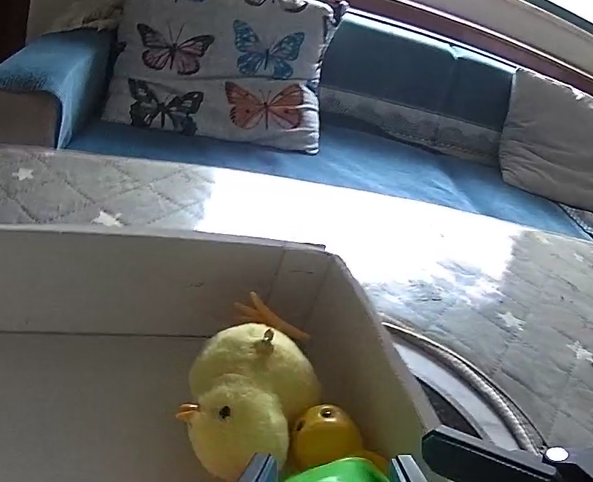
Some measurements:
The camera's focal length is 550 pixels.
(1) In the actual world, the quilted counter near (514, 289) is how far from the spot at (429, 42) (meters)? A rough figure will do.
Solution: 1.5 m
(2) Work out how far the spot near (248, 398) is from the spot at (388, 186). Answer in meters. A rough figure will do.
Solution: 1.3 m
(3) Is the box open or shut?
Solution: The box is open at the top.
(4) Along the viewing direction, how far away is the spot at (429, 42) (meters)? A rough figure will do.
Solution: 1.8 m
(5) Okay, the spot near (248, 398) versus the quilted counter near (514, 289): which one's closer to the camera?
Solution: The spot near (248, 398)
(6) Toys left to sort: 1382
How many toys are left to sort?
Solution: 1382 toys
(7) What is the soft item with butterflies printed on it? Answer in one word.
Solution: Pillow
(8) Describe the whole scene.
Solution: A pale open box holding yellow toys and a bright green object sits on a surface with a quilted, star-patterned cover. Behind it is a blue sofa with cushions on it, and bright light reflects off the cover. Parts of a gripper show at the bottom edge.
